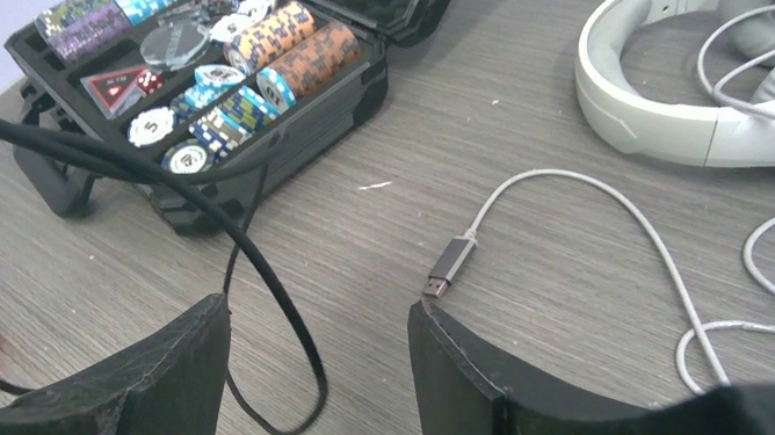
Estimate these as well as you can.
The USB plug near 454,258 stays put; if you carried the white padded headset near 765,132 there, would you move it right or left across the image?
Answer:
left
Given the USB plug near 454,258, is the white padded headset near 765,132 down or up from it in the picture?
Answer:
up
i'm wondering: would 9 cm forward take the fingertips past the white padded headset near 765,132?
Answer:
no
